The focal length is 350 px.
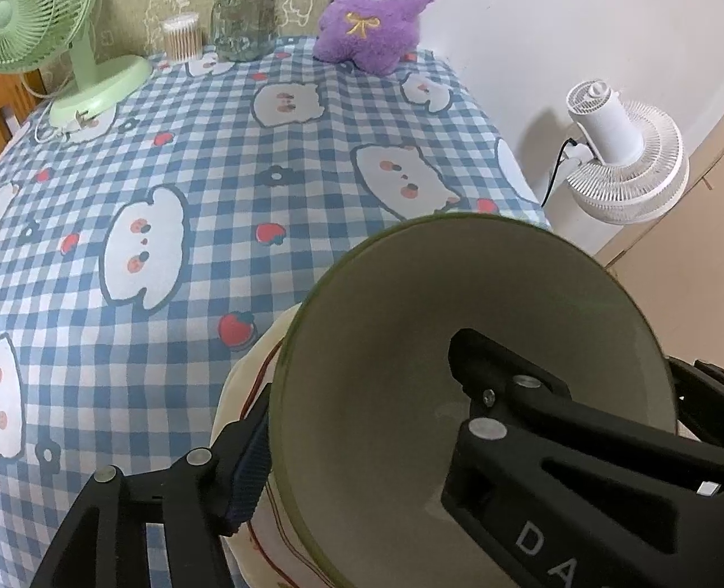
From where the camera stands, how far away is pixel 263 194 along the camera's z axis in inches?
10.38

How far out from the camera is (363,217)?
26.6cm

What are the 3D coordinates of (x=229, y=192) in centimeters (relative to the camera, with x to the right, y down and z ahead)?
(-10.9, -8.3, 26.0)

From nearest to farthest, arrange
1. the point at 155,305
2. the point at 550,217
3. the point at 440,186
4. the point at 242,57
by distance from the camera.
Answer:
the point at 155,305 < the point at 440,186 < the point at 242,57 < the point at 550,217

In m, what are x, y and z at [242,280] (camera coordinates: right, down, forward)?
(-0.081, -0.009, 0.225)

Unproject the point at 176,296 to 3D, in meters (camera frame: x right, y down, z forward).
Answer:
(-0.127, 0.001, 0.211)

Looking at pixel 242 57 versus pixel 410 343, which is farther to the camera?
pixel 242 57

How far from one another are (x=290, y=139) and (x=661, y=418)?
33.9cm

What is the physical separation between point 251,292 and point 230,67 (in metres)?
0.354

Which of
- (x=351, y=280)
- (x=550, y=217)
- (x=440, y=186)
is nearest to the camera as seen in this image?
(x=351, y=280)

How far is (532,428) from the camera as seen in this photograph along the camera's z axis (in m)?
0.064

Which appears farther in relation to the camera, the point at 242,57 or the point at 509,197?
the point at 242,57

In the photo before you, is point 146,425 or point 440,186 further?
point 440,186

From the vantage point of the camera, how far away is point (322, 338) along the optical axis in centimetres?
8.4

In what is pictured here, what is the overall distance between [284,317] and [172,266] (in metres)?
0.114

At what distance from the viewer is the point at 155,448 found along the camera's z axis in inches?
6.45

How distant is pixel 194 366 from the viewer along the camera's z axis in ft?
0.631

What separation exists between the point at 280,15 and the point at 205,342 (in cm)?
49.9

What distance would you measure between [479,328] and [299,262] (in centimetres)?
15.2

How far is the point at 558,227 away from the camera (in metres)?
1.040

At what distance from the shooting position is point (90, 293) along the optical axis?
0.200m

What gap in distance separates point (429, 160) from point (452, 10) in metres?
0.353

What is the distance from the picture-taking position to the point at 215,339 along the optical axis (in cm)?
20.3
